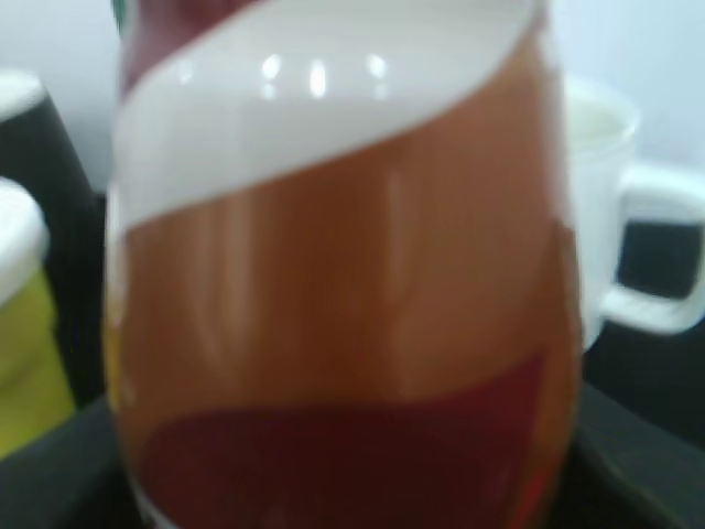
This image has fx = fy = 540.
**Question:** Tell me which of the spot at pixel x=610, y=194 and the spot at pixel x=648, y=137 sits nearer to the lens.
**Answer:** The spot at pixel x=610, y=194.

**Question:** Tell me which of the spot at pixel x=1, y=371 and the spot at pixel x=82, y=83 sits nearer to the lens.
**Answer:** The spot at pixel x=1, y=371.

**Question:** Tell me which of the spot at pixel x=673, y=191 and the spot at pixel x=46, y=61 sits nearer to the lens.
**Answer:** The spot at pixel x=673, y=191.

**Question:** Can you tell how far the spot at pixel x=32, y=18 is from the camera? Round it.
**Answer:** About 11 in.

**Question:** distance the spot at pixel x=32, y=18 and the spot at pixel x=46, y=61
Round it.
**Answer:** About 1 in.

